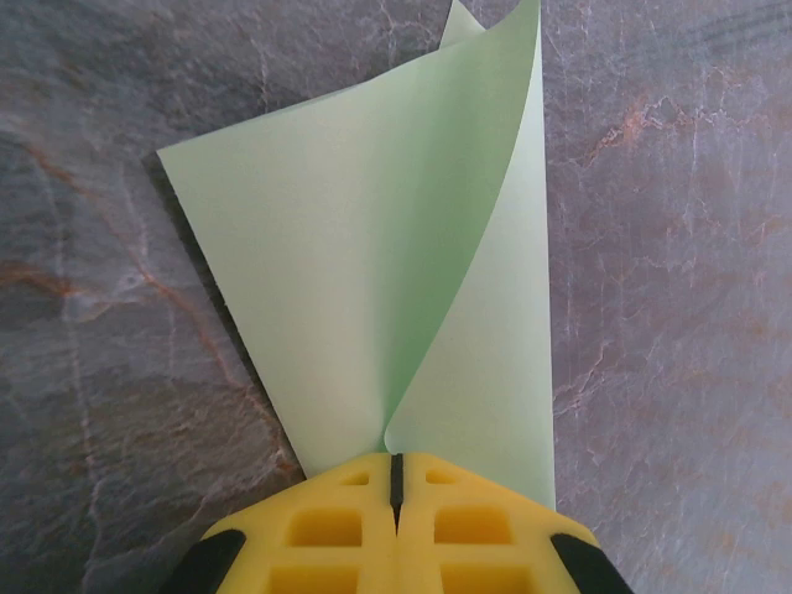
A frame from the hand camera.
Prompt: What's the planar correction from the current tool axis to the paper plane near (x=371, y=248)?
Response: Left by 0.5 centimetres, up by 4.2 centimetres.

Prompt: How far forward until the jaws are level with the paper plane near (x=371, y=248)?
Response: 1.3 centimetres.

